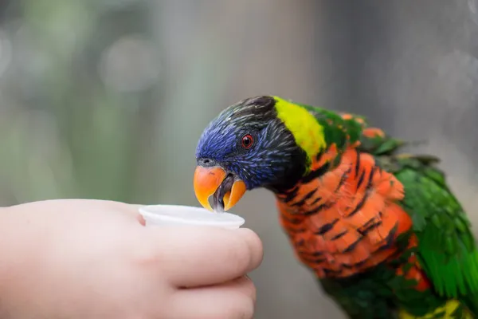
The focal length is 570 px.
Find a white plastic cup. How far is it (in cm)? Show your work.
Location: (188, 217)
Edge pixels: (139, 213), (244, 221)
Apparent size = √((244 - 139)² + (221 - 213)²) = 105 px
Actual size ≈ 4.4 cm
Depth = focal length · actual size / apparent size = 570 · 4.4 / 105 = 23.9 cm
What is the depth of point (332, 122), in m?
0.302
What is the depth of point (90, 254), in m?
0.215
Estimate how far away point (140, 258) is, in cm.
21.5
